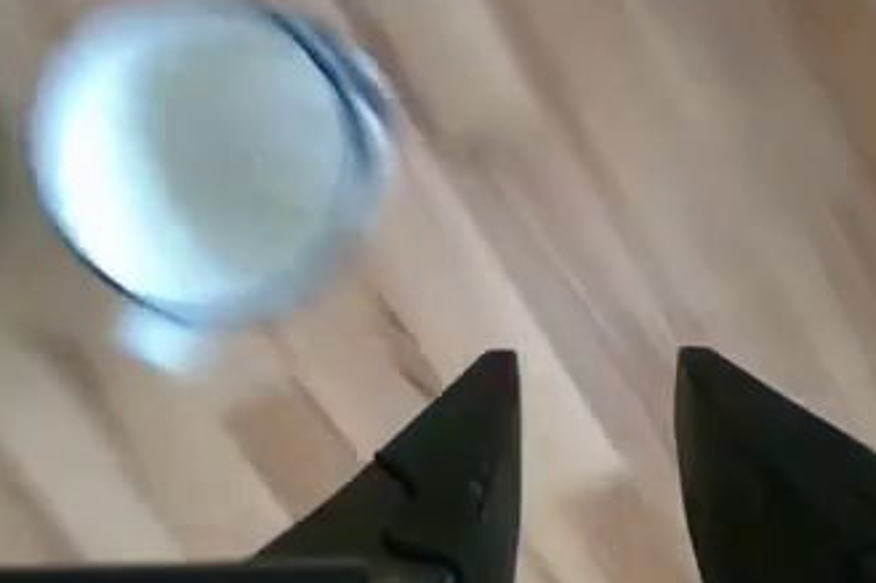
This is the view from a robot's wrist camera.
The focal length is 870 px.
Question: With depth held fixed, what translation aligns the gripper with the white mug at (214, 145)?
Answer: 8.9 centimetres left and 0.1 centimetres up to line up with the white mug at (214, 145).

Question: How far to go forward till I'm level with the white handle at (166, 342)?
Answer: Around 21.3 centimetres forward.

Question: Is the target, the white handle at (166, 342), left or right of where the fingers are?
Answer: Should be left.

Question: After a 24 centimetres push forward along its pointing axis, is the end effector still shy of the white mug at (214, 145)? Answer yes or no.
Answer: No

